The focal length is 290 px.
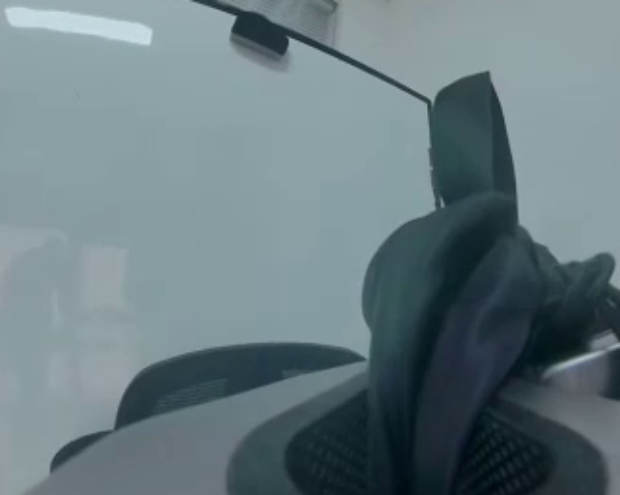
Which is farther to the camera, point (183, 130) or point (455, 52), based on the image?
point (455, 52)

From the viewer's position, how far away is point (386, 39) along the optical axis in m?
1.165

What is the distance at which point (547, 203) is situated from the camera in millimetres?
599

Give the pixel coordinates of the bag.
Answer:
(451, 295)

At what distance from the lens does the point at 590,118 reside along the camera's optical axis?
482mm

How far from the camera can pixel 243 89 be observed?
512 millimetres

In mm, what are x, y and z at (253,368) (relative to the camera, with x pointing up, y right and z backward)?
(-143, -72, -352)

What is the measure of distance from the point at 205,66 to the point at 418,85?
2.847 feet

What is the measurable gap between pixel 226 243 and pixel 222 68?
0.314m

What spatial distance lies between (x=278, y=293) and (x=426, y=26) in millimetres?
1235

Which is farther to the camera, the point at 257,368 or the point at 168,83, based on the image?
the point at 168,83

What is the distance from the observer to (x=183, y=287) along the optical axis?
1.506 ft

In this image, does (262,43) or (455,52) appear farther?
(455,52)

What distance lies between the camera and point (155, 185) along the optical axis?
1.475 ft

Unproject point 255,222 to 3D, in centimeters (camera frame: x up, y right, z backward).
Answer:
(4.1, -9.3, -51.1)

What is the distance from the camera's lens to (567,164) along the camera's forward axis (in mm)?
547

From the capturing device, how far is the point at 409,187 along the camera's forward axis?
26.43 inches

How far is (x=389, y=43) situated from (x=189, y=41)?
1078mm
